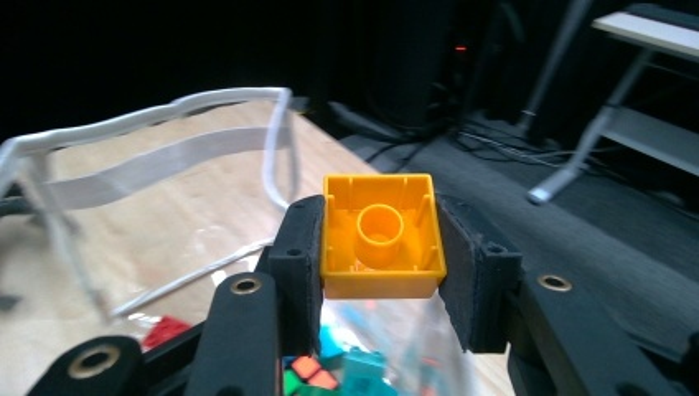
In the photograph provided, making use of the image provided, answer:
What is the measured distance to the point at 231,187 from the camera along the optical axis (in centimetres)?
49.9

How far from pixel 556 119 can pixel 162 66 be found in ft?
5.859

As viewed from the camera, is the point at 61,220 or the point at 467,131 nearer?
the point at 61,220

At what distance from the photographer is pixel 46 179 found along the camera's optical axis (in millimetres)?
216

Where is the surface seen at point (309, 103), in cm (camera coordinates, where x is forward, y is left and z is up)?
(169.9, 19.0, 44.9)

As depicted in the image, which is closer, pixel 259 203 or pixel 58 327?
pixel 58 327

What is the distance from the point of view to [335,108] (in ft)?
5.830

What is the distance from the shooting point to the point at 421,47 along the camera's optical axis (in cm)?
144.1

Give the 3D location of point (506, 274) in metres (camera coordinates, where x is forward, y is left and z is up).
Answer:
(0.070, -0.031, -0.015)

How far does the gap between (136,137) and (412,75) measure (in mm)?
1222

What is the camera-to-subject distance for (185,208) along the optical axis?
0.460m

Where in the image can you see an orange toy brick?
(381,236)

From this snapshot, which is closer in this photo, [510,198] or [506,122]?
[510,198]

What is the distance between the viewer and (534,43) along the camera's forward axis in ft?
5.754

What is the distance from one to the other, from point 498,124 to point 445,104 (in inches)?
16.44

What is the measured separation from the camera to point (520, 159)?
1.798 metres

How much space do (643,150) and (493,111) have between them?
2.450 ft

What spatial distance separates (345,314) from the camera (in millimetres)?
373
